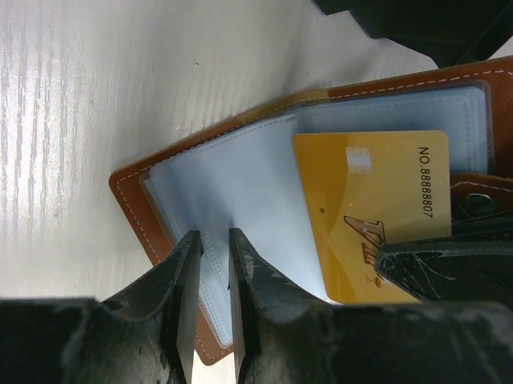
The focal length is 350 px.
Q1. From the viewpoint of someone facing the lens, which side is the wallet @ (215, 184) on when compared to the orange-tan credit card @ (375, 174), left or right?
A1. Right

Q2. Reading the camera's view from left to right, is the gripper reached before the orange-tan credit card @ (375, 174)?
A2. Yes

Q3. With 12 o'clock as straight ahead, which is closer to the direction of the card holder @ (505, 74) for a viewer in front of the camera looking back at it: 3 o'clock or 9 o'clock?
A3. 9 o'clock

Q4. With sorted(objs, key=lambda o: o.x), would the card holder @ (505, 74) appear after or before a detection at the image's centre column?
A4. After

